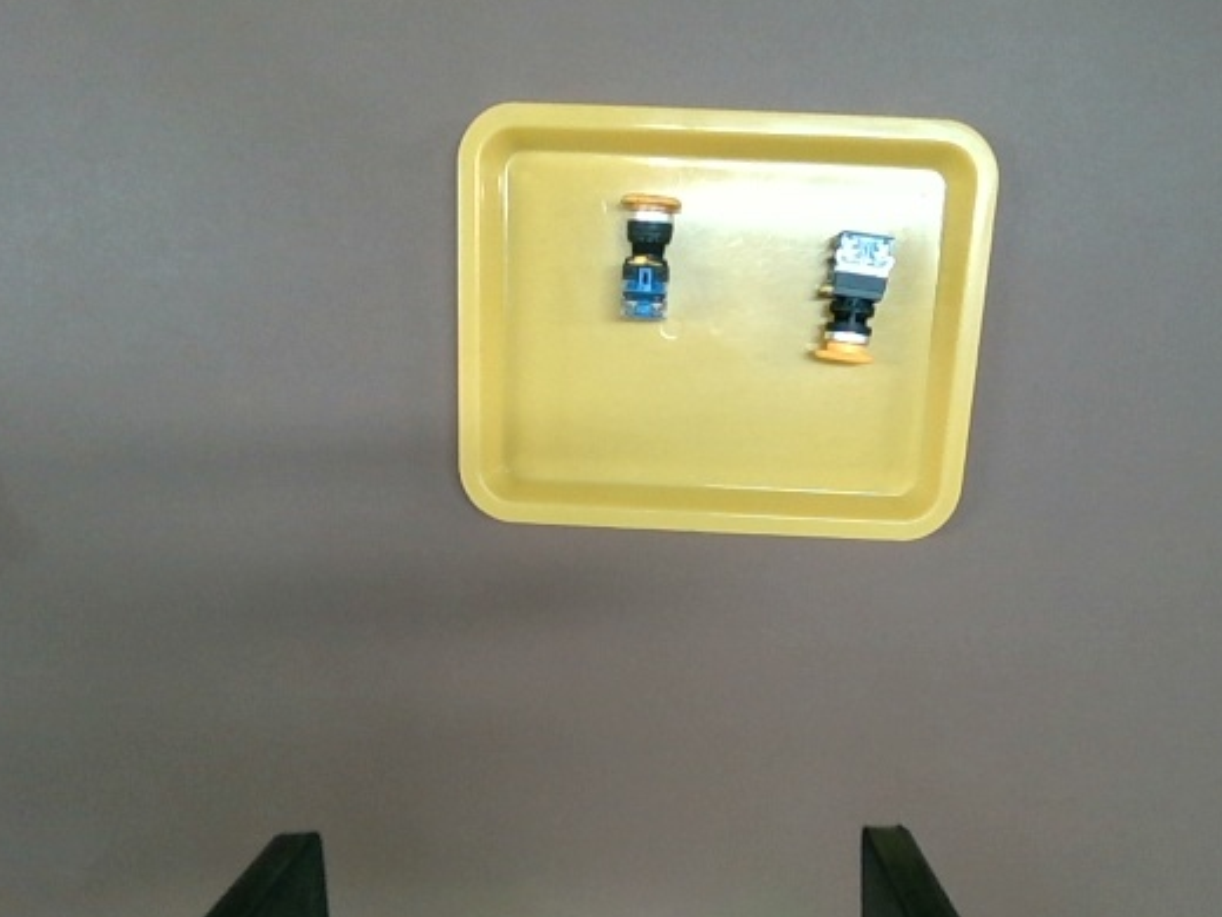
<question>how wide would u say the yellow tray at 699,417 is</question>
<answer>33.2 centimetres.</answer>
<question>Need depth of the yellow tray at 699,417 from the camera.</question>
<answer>62.0 centimetres.</answer>
